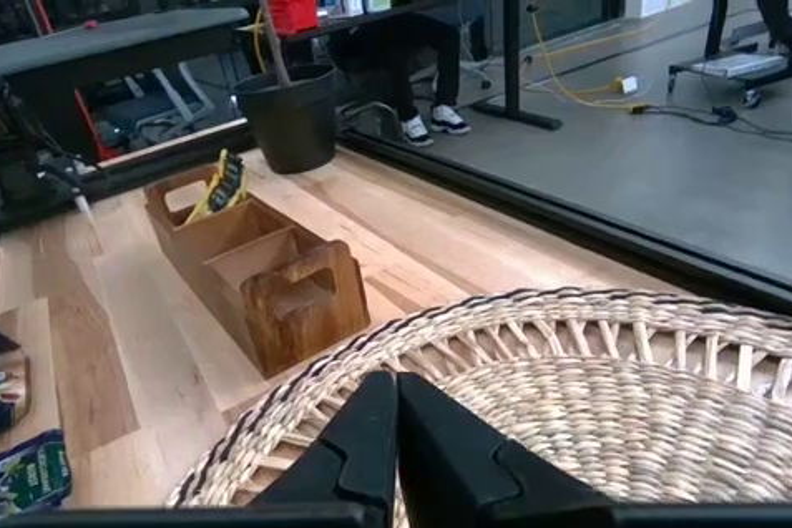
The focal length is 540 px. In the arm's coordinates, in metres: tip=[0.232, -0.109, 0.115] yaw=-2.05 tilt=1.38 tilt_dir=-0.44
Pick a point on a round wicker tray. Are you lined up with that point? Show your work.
Round wicker tray: pixel (689, 397)
Going straight down, the gripper lands: below the image
Gap right in the image ≈ 0.127 m
Gap up in the image ≈ 0.108 m
Image right, in the arm's axes = (cos(yaw), sin(yaw)) = (cos(-2.05), sin(-2.05)) = (-0.461, -0.887)
Image up, in the arm's axes = (-sin(yaw), cos(yaw)) = (0.887, -0.461)
Move = gap right × image right + gap up × image up = 0.127 × (-0.461, -0.887) + 0.108 × (0.887, -0.461) = (0.037, -0.162) m
Target = tip + move = (0.232, -0.109) + (0.037, -0.162) = (0.269, -0.271) m
Distance to move = √(0.037² + (-0.162)²) = 0.166 m
Lined up (within 0.02 m)? 0.166 ≥ 0.02, so no
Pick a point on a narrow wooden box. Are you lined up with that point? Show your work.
Narrow wooden box: pixel (276, 279)
Going straight down, the gripper lands: below the image
Gap right in the image ≈ -0.067 m
Gap up in the image ≈ 0.181 m
Image right, in the arm's axes = (cos(yaw), sin(yaw)) = (cos(-2.05), sin(-2.05)) = (-0.461, -0.887)
Image up, in the arm's axes = (-sin(yaw), cos(yaw)) = (0.887, -0.461)
Move = gap right × image right + gap up × image up = -0.067 × (-0.461, -0.887) + 0.181 × (0.887, -0.461) = (0.191, -0.024) m
Target = tip + move = (0.232, -0.109) + (0.191, -0.024) = (0.423, -0.133) m
Distance to move = √(0.191² + (-0.024)²) = 0.193 m
Lined up (within 0.02 m)? 0.193 ≥ 0.02, so no
